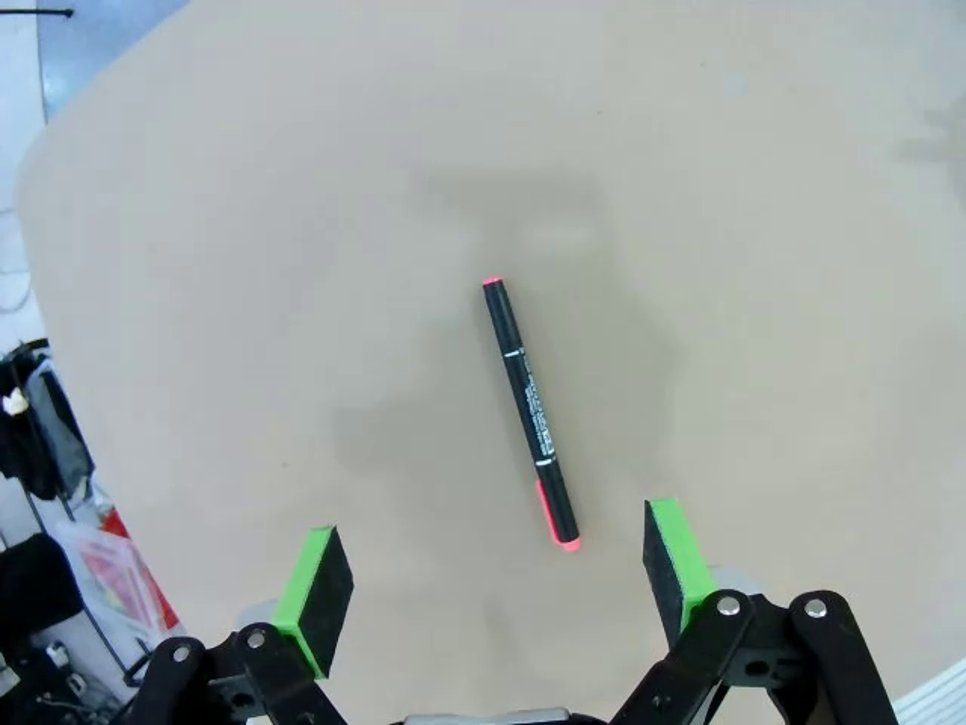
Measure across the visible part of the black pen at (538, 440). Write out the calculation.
Actual size ≈ 13.5 cm
Edge pixels: (492, 278), (570, 549)
Size in pixels = √((570 − 492)² + (549 − 278)²) = 282 px
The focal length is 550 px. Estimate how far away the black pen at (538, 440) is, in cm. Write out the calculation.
Distance = focal length × actual size / size in pixels = 550 × 13.5 / 282 = 26.3 cm
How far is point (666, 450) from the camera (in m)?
0.253
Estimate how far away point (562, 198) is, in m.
0.237
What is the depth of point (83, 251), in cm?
26.7
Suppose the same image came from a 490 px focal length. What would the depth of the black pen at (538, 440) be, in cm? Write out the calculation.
Distance = focal length × actual size / size in pixels = 490 × 13.5 / 282 = 23.5 cm
